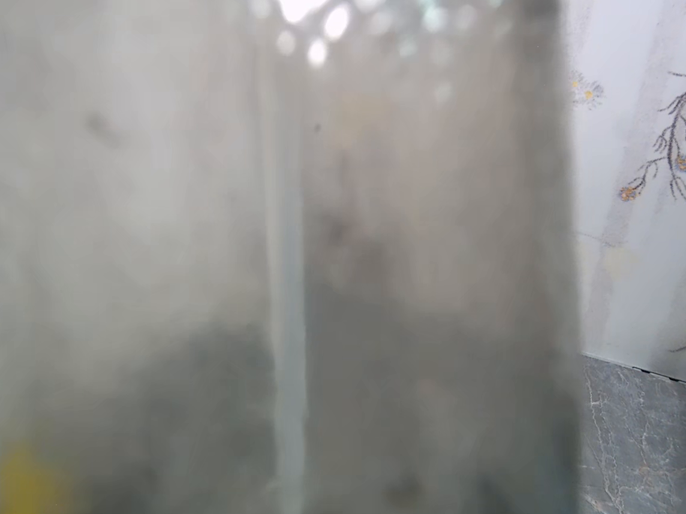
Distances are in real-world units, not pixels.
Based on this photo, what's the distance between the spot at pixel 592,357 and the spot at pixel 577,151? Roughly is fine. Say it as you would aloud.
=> Twenty-seven centimetres
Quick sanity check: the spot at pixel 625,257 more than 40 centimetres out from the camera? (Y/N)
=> Y
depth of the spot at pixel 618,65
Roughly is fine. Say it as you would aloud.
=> Fifty-two centimetres
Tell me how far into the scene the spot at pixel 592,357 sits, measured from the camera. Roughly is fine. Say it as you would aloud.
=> Fifty-nine centimetres
